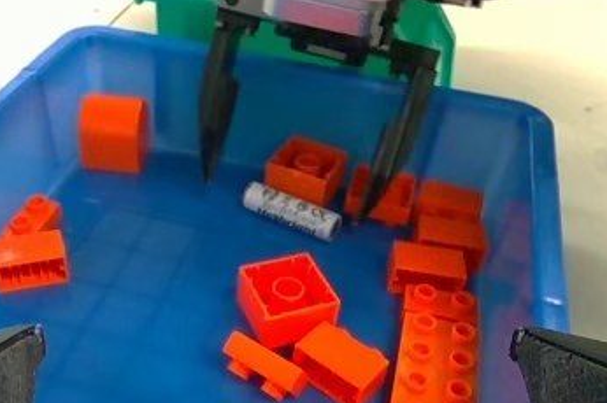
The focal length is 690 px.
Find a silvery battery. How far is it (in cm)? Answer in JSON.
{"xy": [262, 198], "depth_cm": 33.1}
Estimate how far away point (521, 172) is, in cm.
28.2
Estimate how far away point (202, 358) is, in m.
0.273
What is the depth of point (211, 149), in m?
0.332
